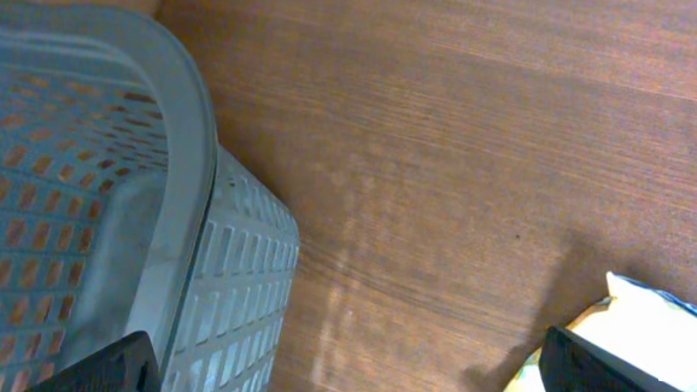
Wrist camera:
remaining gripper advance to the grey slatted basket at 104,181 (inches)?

12.4 inches or so.

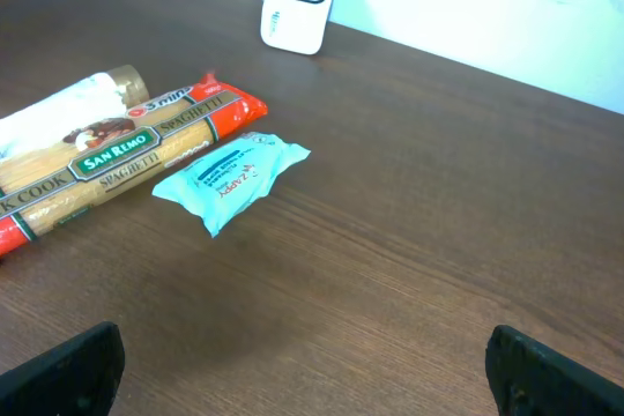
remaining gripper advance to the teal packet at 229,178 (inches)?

9.2 inches or so.

